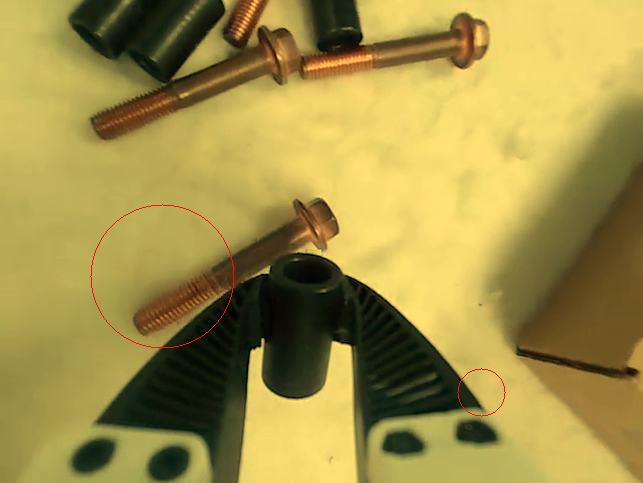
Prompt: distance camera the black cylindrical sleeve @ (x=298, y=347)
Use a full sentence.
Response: The distance between the lens and the black cylindrical sleeve @ (x=298, y=347) is 12.0cm.

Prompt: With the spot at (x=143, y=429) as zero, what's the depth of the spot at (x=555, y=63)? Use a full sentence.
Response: How much farther the spot at (x=555, y=63) is than the spot at (x=143, y=429) from the camera: 12.0cm.

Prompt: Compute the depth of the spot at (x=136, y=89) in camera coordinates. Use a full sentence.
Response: From where the picture was taken, the spot at (x=136, y=89) is about 16.3cm away.

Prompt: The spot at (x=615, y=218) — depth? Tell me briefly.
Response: The spot at (x=615, y=218) appears at a camera distance of 18.3cm.

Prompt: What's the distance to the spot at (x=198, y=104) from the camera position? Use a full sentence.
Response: The camera sees the spot at (x=198, y=104) at a depth of 16.5cm.

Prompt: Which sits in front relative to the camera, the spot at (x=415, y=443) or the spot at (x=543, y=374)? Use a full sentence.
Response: In this photo, of the spot at (x=415, y=443) and the spot at (x=543, y=374), the one closer to the camera is the spot at (x=415, y=443).

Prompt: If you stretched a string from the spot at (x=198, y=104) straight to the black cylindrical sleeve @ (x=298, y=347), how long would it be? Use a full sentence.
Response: The Euclidean distance from the spot at (x=198, y=104) to the black cylindrical sleeve @ (x=298, y=347) measures 9.9cm.

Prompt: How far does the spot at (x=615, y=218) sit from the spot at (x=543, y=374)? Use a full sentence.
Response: The straight-line distance between the spot at (x=543, y=374) and the spot at (x=615, y=218) is 7.0cm.

